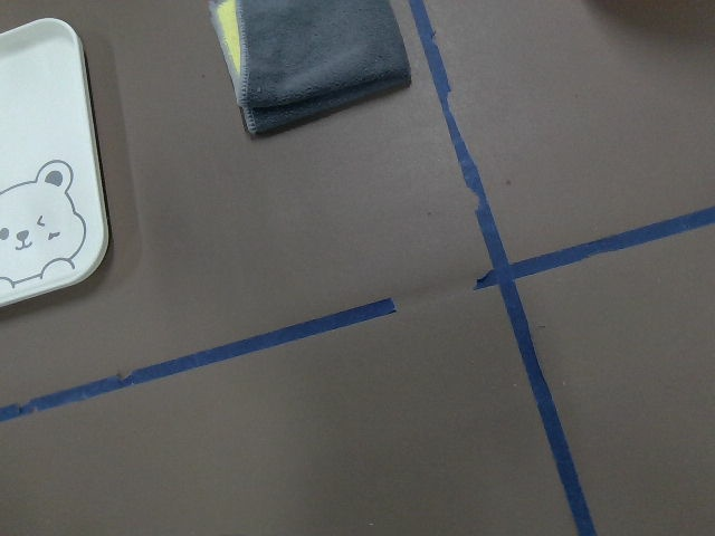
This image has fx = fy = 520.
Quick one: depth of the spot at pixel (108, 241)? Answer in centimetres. The depth is 37.7 cm.
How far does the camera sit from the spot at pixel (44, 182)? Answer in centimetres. It's 39.5 cm away.
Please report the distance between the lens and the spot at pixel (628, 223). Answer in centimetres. Maybe 32.1 cm.
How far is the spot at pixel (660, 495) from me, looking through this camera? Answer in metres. Roughly 0.289 m from the viewpoint.
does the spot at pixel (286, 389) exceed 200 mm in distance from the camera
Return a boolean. True
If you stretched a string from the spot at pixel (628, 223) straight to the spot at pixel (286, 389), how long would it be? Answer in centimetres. That's roughly 24.0 cm.
